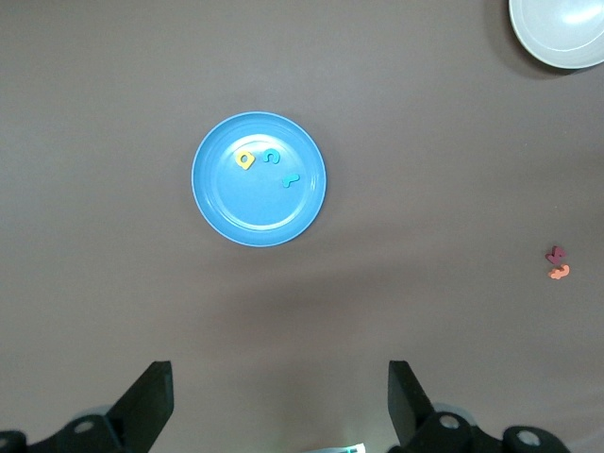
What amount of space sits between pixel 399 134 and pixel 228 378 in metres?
0.49

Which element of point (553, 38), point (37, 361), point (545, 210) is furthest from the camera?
point (37, 361)

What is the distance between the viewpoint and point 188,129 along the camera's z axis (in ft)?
1.78

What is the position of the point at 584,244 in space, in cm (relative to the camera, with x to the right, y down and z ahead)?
(44.9, 2.3, 58.1)

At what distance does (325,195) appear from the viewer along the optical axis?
0.56 metres

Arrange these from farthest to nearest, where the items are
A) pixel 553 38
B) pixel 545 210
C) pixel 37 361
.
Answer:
pixel 37 361
pixel 545 210
pixel 553 38

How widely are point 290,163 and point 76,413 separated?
578 mm

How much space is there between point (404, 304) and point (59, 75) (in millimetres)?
629

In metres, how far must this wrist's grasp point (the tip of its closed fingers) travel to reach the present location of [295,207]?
0.41

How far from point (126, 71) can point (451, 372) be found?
0.70 m

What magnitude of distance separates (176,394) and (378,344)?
0.36 meters

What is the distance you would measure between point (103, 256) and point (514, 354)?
2.307 feet

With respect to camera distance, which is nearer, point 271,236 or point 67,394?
point 271,236

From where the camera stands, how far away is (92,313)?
1.976 ft

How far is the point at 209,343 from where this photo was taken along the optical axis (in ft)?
2.01

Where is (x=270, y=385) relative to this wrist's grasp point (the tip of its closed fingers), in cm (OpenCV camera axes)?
(-4.9, 20.5, 46.6)

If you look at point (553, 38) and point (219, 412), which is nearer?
point (553, 38)

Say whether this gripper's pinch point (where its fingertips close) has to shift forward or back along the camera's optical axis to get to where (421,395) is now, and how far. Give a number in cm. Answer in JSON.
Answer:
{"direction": "back", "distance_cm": 4.4}

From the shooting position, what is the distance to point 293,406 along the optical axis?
63.9 cm

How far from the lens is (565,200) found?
0.57 meters

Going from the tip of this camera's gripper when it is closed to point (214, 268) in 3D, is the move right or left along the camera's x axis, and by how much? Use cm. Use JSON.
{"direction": "left", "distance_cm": 13.4}

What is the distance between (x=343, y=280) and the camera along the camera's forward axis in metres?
0.59

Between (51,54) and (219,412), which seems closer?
(51,54)

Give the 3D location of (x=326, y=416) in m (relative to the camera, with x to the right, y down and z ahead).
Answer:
(0.037, 0.329, 0.643)

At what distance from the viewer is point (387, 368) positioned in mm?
624

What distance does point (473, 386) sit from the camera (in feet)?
2.07

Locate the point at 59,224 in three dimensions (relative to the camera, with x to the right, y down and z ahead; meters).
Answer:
(-0.386, -0.010, 0.571)
